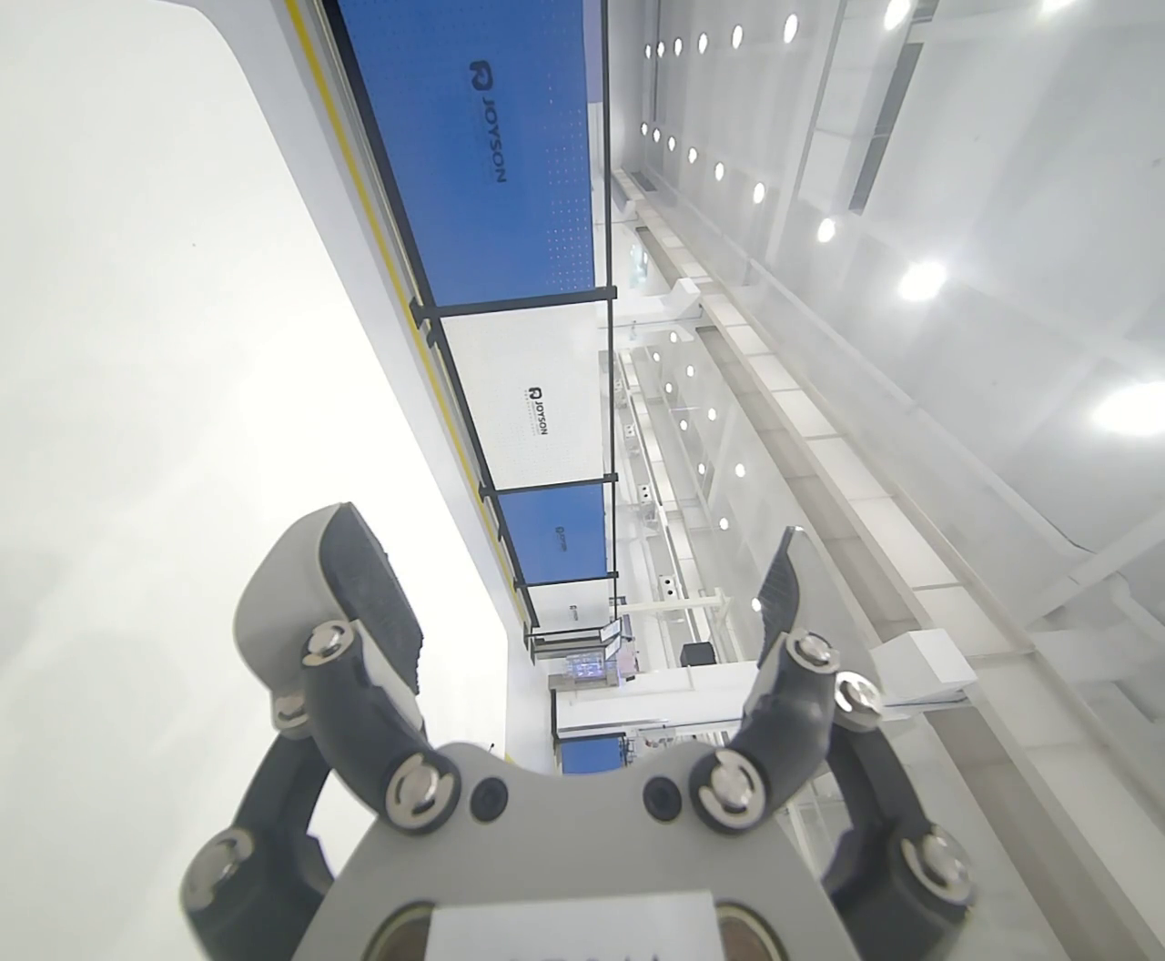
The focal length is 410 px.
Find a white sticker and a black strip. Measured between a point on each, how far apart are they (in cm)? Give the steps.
White sticker: pixel (649, 925), depth ≈ 4.4 cm
Black strip: pixel (608, 291), depth ≈ 207.9 cm
Gap across the image ≈ 115.7 cm
Depth gap = 207.9 - 4.4 = 203.5 cm
Total distance = √(gap across the image² + depth gap²) = √(115.7² + 203.5²) = 234.1 cm
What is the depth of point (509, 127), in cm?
169.6
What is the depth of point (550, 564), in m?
3.517
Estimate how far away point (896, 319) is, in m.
3.314
